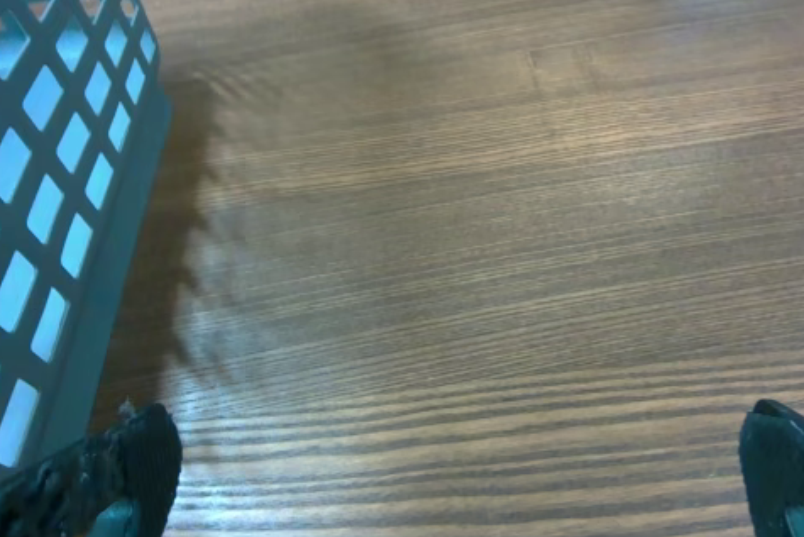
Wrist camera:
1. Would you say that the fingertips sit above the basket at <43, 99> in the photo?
no
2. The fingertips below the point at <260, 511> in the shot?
no
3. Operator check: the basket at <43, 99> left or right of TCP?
left
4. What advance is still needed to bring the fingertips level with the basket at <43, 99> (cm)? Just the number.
14.2
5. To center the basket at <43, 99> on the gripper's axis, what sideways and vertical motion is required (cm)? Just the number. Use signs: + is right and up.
[-16.3, 2.8]
